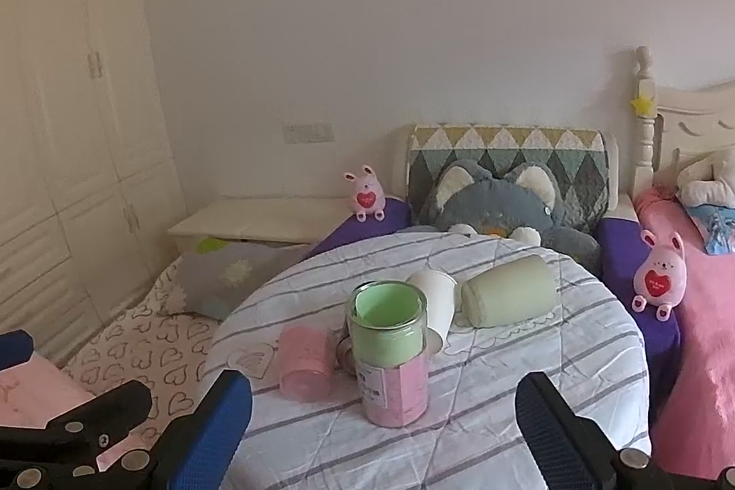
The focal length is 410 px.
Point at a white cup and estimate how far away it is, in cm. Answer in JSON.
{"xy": [437, 299], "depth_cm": 47.5}
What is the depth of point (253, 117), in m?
1.75
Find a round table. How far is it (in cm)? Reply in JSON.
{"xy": [478, 413], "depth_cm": 37.7}
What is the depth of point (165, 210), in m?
2.05
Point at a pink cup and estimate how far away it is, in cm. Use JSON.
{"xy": [305, 364], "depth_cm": 40.1}
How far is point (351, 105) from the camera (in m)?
1.55
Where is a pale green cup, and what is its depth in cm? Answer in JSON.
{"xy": [509, 289], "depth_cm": 47.4}
